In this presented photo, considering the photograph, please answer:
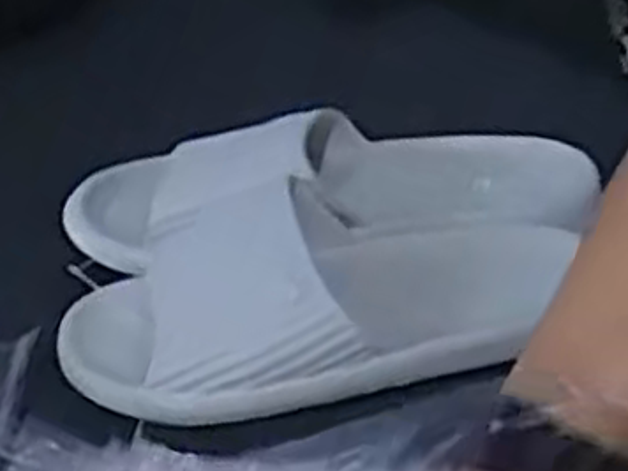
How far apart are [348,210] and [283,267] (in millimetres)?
94

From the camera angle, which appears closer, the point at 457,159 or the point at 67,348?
the point at 67,348

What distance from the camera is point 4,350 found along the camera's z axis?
56.4 centimetres

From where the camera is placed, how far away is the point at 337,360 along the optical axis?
0.53 m

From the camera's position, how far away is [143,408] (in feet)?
1.76

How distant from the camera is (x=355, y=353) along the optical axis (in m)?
0.53

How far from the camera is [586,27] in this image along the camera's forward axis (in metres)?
1.26

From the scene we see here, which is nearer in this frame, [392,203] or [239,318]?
[239,318]

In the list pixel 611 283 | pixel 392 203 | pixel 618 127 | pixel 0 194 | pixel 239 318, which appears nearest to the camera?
pixel 611 283

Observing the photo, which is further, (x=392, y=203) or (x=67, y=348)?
(x=392, y=203)

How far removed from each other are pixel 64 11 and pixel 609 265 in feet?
2.58

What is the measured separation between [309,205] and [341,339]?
0.09m

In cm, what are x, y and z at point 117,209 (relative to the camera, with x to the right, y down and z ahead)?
(-10.8, -1.5, 64.7)

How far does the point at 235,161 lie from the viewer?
0.64m

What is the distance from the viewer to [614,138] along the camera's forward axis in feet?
4.07

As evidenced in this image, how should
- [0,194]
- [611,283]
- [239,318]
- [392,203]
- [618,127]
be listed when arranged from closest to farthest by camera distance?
1. [611,283]
2. [239,318]
3. [392,203]
4. [0,194]
5. [618,127]

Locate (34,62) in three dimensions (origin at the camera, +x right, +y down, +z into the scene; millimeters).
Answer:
(-252, -156, 1055)

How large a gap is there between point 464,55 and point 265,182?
60.1 cm

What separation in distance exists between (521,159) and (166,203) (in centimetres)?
20.0

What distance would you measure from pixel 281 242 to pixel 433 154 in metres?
0.17

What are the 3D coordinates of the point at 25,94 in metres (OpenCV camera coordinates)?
(-0.266, -0.130, 1.082)

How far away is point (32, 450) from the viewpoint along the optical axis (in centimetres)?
44.1

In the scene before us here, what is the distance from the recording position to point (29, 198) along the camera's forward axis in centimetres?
106.9
